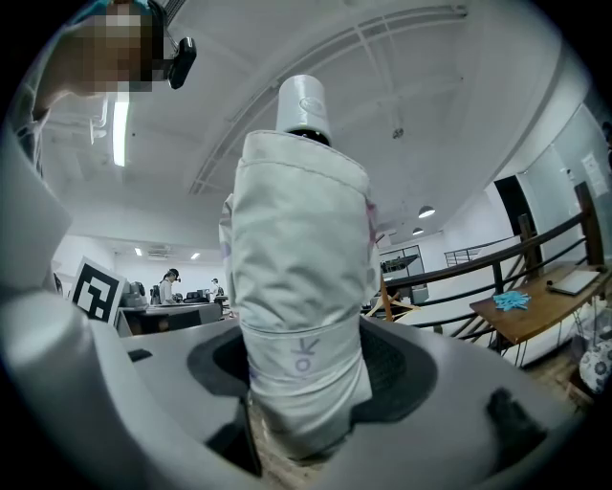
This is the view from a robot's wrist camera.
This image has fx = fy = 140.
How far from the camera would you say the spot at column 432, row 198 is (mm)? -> The camera is 4616 mm from the spot at column 432, row 198.
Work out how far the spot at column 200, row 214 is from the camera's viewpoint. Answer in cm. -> Approximately 342.5 cm.
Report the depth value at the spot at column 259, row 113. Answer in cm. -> It's roughly 165.7 cm from the lens.
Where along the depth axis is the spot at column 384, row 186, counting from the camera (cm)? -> 412.0 cm, roughly.
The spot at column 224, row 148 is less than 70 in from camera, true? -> No
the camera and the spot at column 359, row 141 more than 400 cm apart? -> No
